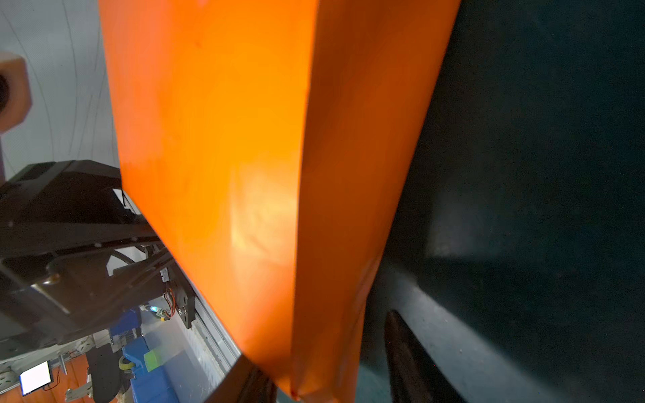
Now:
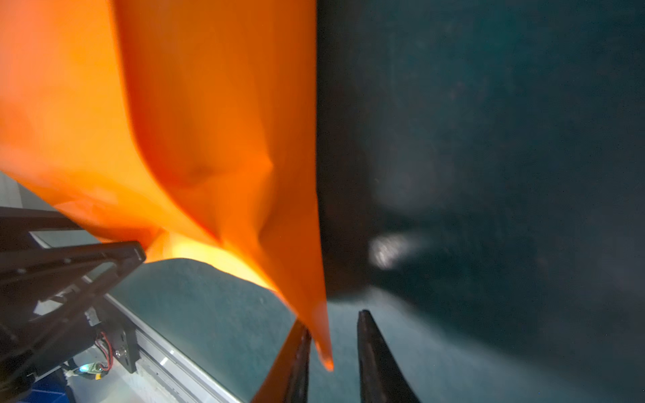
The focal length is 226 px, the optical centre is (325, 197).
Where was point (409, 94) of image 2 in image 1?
[499, 252]
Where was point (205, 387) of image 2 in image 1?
hidden
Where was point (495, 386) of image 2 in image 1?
out of view
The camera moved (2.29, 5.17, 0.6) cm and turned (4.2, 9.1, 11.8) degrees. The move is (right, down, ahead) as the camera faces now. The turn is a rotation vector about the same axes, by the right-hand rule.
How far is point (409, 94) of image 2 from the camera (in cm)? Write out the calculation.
Match in image 1: (499, 252)
Lens distortion: small, but non-square pixels can throw off triangulation
Depth ≈ 9.0 cm
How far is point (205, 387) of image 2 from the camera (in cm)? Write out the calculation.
Match in image 1: hidden, so can't triangulate
Depth ≈ 22.0 cm
